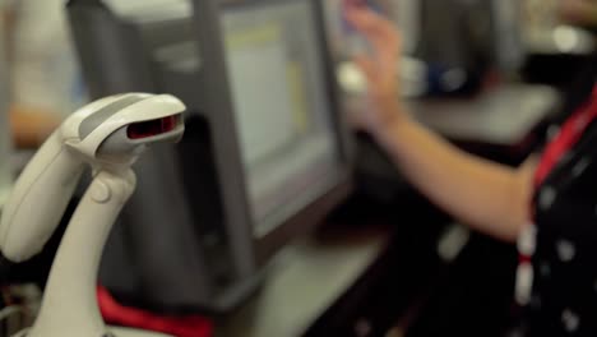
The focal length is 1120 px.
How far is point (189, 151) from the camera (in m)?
1.233
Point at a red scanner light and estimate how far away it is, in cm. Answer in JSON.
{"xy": [152, 128], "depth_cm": 96.8}
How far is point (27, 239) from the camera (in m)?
1.012
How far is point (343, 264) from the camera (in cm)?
140.2
